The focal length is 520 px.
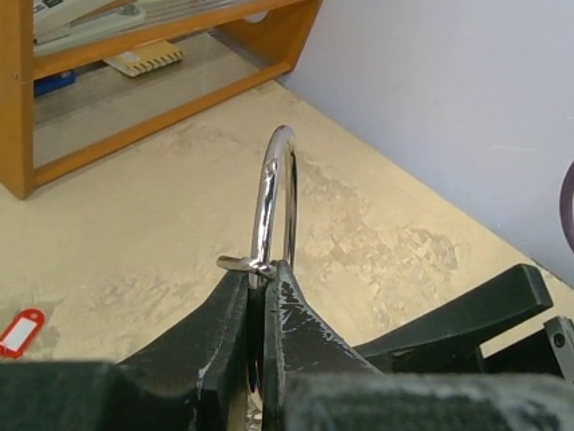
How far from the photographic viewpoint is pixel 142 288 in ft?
1.679

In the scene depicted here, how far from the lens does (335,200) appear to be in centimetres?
67.6

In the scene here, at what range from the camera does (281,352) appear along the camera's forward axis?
8.6cm

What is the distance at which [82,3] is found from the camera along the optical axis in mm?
470

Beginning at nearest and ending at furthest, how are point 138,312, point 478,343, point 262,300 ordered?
1. point 262,300
2. point 478,343
3. point 138,312

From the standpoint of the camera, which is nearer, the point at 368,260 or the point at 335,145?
the point at 368,260

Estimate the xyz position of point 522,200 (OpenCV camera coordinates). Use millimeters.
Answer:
(332, -22, 729)

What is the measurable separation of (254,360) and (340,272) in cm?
48.6

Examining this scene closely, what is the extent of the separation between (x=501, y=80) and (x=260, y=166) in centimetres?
33.6

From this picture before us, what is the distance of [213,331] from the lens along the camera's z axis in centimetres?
9.6

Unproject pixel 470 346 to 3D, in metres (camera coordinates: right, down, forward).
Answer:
(0.084, 0.059, 0.240)

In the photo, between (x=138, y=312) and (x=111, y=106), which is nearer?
(x=138, y=312)

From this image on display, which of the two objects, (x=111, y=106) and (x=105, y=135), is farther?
(x=111, y=106)

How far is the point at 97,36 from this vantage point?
1.643 ft

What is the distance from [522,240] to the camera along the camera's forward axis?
757 millimetres

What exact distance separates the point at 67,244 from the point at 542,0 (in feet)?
1.973

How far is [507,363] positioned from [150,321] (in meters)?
0.335

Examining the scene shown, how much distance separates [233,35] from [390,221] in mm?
434

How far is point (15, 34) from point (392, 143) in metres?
0.557

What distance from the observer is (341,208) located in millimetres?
669

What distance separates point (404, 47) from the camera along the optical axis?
72.7 cm

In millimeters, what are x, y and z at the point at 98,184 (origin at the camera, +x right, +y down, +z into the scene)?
(-210, -35, 579)

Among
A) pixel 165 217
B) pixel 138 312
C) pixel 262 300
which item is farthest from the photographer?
pixel 165 217
